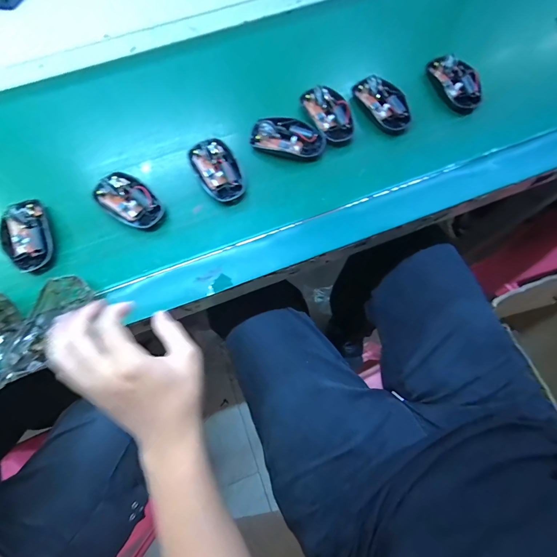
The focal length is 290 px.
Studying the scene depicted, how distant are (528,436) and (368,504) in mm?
211

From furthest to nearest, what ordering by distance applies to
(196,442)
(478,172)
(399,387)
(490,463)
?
(399,387) → (478,172) → (490,463) → (196,442)

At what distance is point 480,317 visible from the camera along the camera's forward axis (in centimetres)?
44.1

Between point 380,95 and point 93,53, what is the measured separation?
490 mm

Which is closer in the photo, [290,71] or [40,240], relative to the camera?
[40,240]

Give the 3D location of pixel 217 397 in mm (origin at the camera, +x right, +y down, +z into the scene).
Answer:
(-212, 413, 1009)

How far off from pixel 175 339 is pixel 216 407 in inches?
31.67

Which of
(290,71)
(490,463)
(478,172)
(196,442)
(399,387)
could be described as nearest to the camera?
(196,442)

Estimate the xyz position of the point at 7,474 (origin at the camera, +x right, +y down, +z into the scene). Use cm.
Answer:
(-50.7, 36.7, 54.2)

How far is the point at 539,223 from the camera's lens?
77.9 cm

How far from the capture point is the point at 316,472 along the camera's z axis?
38.6 cm

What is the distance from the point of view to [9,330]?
0.34 meters

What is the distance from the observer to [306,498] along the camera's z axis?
1.249 ft

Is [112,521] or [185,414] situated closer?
[185,414]

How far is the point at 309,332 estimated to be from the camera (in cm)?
47.5

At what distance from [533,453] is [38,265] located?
2.082 ft

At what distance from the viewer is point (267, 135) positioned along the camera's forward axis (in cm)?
40.8

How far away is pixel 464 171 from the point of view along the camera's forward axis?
1.277 ft

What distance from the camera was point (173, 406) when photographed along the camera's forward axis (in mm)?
271

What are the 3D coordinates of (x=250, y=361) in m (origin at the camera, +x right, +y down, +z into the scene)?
(-0.044, 0.131, 0.457)

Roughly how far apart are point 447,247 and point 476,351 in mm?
167

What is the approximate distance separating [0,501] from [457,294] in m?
0.75
